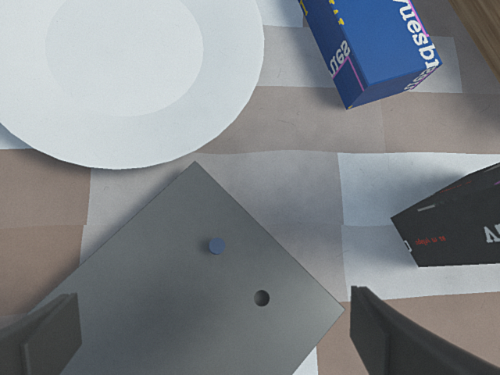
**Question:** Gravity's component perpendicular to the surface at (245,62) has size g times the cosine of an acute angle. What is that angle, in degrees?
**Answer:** 23

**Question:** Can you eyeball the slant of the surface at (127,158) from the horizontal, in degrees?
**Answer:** 23

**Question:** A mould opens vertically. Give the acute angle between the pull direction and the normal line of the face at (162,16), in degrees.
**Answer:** 0

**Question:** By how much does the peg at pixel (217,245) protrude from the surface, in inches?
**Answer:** 0.3

